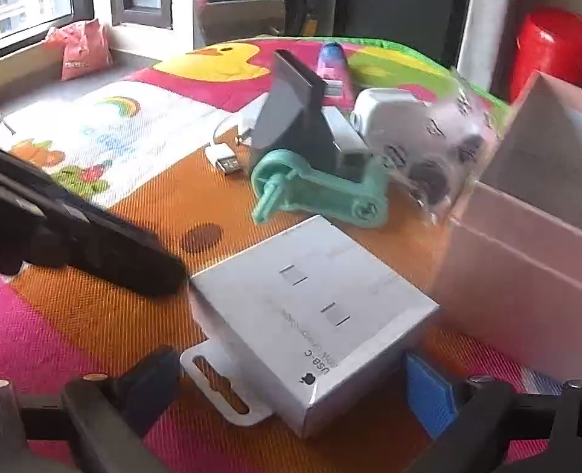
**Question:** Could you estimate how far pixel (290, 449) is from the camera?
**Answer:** 142 mm

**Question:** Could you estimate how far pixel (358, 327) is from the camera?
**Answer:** 136 mm

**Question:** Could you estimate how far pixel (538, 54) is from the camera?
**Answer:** 925 mm

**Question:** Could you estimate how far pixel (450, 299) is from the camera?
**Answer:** 180 mm

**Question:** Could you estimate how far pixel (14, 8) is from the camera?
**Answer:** 1677 mm

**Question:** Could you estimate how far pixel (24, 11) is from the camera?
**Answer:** 1731 mm

